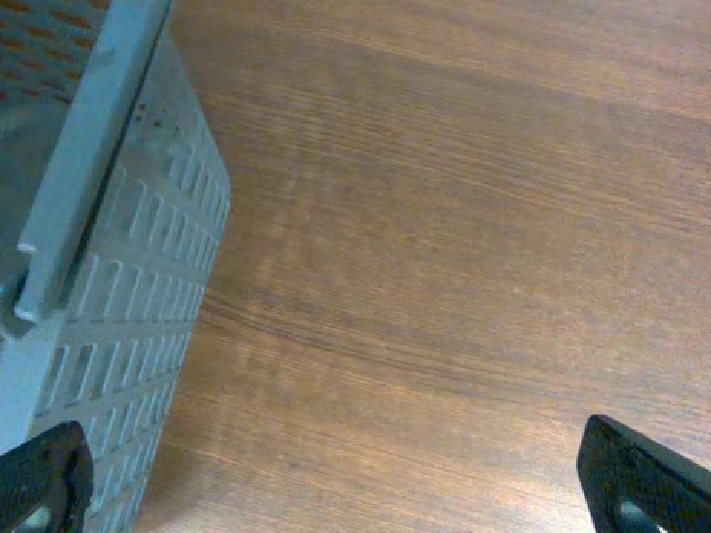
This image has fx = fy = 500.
<question>Say the depth of the spot at pixel [66, 181].</question>
<answer>It's roughly 14.2 cm from the lens.</answer>
<question>dist the spot at pixel [336, 89] to the spot at pixel [544, 160]?</question>
<answer>Straight line: 19.2 cm.</answer>
<question>The spot at pixel [356, 493] from the spot at pixel [564, 273], distance?</question>
<answer>24.8 cm or so.</answer>
<question>Depth reading at the spot at pixel [356, 493]?</question>
<answer>It's about 39.6 cm away.</answer>
<question>What is the true 3D distance from the spot at pixel [249, 337] to the spot at pixel [66, 181]?</question>
<answer>The distance is about 28.4 cm.</answer>
<question>I want to know how far the spot at pixel [294, 230] is from the camera.</question>
<answer>The spot at pixel [294, 230] sits about 42.6 cm away.</answer>
